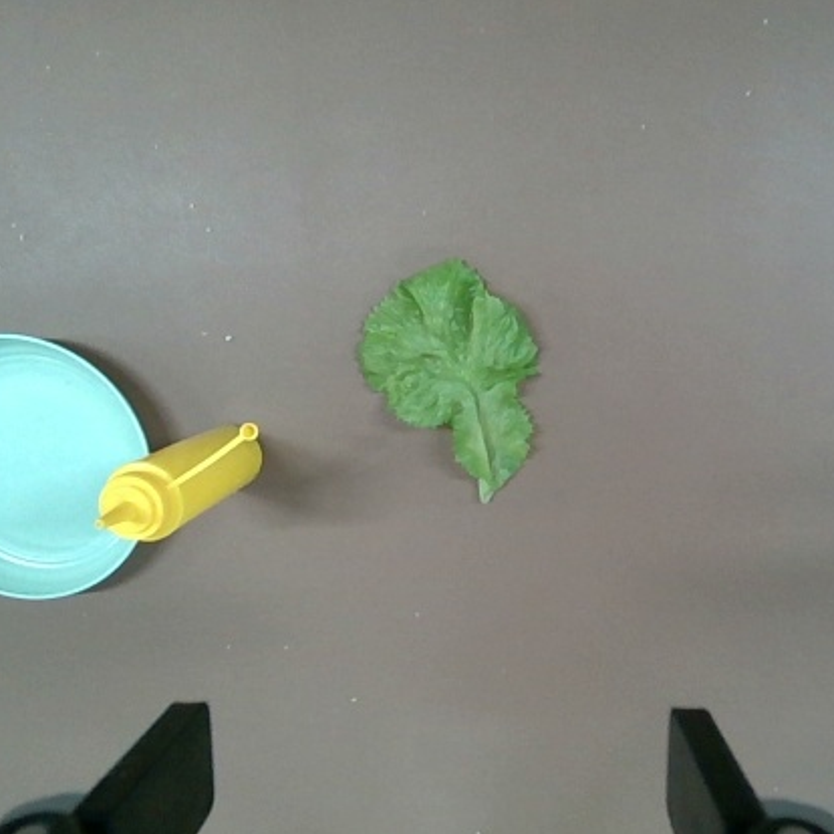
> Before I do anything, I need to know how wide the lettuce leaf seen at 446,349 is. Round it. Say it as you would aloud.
fourteen centimetres
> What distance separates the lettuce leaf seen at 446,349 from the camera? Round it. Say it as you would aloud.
fifty-five centimetres
